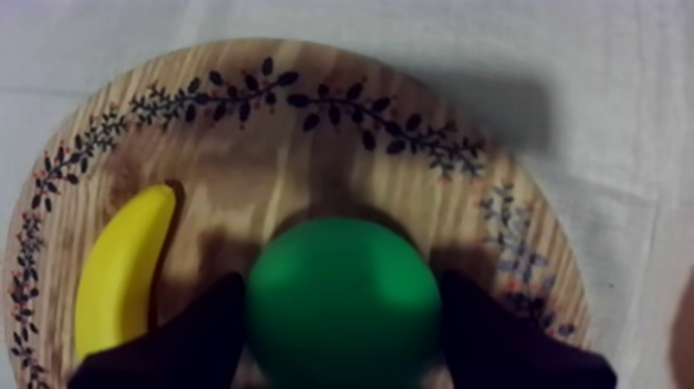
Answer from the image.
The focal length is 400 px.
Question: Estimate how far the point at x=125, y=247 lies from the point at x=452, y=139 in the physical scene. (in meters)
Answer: Around 0.132 meters.

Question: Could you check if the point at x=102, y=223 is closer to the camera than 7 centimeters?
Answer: No.

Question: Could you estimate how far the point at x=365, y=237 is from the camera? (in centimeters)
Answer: The depth is 11.1 centimeters.

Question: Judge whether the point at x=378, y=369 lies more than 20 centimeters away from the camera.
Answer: No.

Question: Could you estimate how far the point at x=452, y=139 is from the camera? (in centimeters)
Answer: I'd estimate 14.6 centimeters.

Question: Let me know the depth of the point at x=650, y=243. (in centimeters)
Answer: 15.6 centimeters, roughly.

